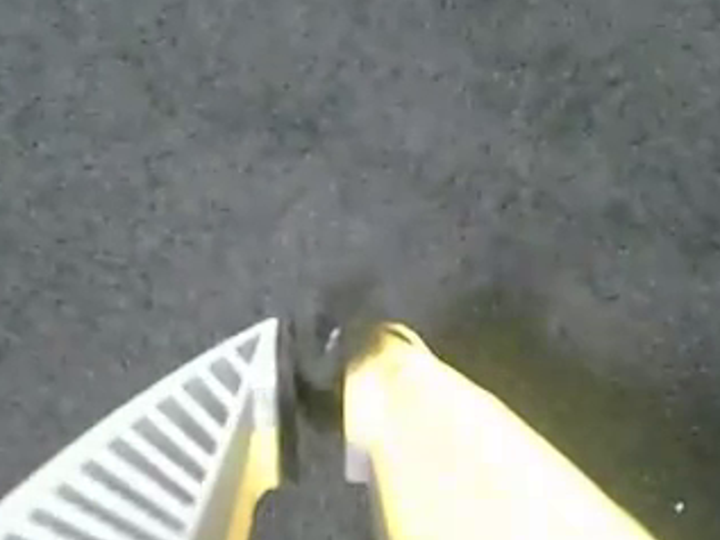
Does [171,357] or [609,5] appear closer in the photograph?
[609,5]

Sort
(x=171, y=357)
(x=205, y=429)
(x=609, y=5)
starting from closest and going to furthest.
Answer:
(x=205, y=429), (x=609, y=5), (x=171, y=357)

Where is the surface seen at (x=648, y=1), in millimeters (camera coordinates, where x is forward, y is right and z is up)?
(145, 41, 38)

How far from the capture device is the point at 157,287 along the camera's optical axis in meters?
0.164

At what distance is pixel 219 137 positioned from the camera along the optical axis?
15.7 cm

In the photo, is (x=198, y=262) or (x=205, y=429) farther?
(x=198, y=262)

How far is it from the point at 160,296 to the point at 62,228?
0.019 meters

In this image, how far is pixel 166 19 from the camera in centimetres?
15.5

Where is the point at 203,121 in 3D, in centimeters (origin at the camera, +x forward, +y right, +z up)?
(15.7, -2.4, 2.3)

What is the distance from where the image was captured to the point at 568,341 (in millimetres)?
156

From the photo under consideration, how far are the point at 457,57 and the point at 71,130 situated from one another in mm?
61

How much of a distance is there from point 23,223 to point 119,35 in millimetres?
34

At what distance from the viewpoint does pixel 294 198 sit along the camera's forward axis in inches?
6.21

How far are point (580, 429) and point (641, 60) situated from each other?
0.182 ft

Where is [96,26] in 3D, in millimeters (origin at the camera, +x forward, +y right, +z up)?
(156, -41, 38)

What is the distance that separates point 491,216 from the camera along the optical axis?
15.4cm

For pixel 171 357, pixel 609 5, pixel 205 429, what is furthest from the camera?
pixel 171 357

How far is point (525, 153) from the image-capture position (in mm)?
151

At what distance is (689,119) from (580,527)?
7.3cm

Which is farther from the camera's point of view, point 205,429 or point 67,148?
point 67,148

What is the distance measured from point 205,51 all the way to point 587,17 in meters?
0.057

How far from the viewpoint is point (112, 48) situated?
6.17 inches

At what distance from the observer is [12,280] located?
16.7 cm
